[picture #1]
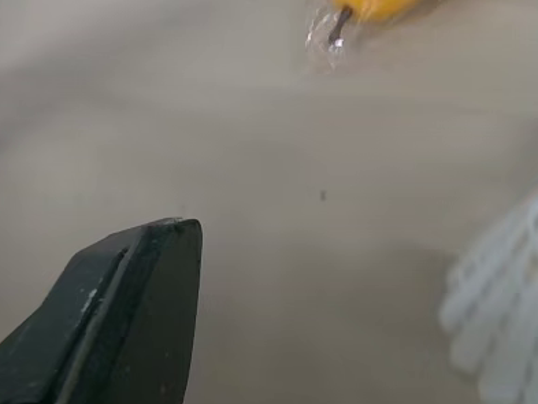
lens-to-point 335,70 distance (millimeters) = 214
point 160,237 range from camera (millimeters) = 82
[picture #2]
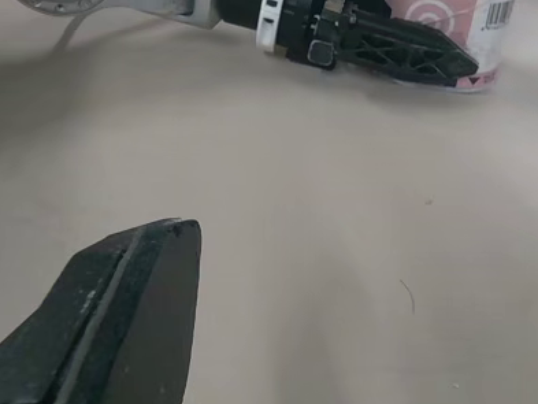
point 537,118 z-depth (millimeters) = 249
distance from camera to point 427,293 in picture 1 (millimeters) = 137
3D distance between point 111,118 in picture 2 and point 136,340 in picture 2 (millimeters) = 184
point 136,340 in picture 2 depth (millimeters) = 67
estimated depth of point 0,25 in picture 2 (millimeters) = 302
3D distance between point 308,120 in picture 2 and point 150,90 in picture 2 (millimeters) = 76
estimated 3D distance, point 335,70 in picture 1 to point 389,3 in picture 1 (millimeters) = 35
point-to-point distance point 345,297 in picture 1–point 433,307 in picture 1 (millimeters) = 23
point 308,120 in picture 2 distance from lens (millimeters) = 243
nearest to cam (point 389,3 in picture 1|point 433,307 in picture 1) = point 433,307 in picture 1
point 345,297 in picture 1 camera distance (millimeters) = 143
